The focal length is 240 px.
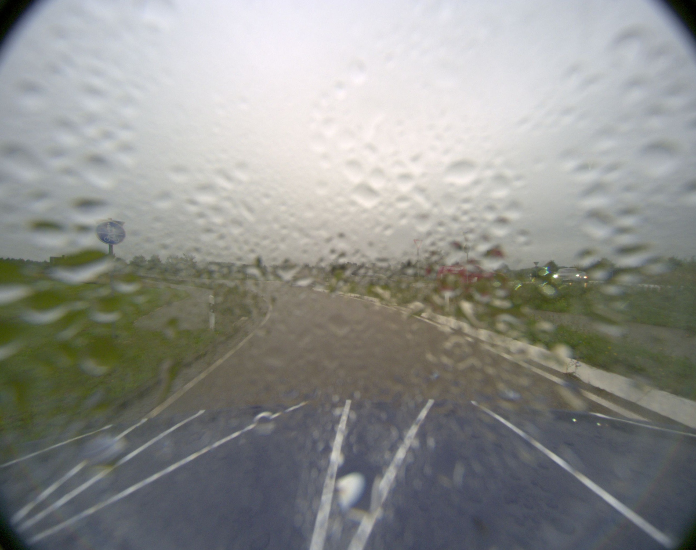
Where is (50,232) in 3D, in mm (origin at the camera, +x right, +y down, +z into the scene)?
(-6808, -1034, 5560)

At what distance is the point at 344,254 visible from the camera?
1726 inches

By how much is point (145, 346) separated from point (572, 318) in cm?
1190

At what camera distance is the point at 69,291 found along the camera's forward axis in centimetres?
1662

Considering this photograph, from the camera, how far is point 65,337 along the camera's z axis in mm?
6993

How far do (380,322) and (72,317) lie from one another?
38.3 feet

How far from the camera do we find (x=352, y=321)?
8630mm

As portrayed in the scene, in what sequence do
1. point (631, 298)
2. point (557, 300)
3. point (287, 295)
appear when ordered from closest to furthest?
point (631, 298) → point (557, 300) → point (287, 295)

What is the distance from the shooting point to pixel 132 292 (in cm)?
1993

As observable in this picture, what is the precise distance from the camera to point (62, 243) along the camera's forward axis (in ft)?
18.8

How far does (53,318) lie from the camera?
884 centimetres

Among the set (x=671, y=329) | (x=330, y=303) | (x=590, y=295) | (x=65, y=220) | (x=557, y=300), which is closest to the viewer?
(x=671, y=329)

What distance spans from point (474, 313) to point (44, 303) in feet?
61.6

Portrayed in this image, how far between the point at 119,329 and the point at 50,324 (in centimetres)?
248

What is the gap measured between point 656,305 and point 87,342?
49.1 ft

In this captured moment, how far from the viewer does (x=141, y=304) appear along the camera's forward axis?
13.7m

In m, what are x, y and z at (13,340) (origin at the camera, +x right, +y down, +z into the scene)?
(-8.61, 1.60, 6.27)

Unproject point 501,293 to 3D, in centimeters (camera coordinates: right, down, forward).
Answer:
(738, 78, 1183)

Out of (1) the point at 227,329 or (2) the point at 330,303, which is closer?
(1) the point at 227,329

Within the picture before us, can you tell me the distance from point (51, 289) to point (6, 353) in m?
16.4

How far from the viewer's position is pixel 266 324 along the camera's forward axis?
29.2 feet

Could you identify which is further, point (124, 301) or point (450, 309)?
point (124, 301)

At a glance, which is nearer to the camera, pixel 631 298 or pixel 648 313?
pixel 648 313
